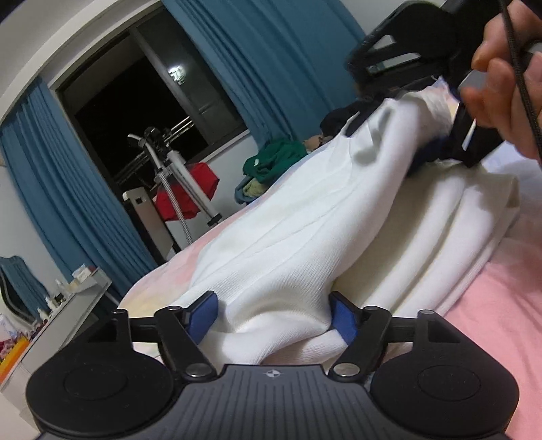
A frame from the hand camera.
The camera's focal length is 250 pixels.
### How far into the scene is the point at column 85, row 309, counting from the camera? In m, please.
1.16 meters.

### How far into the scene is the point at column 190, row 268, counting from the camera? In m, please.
0.53 meters.

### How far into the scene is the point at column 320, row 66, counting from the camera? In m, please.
1.53 meters.

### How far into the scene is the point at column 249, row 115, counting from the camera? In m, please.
1.55 meters.

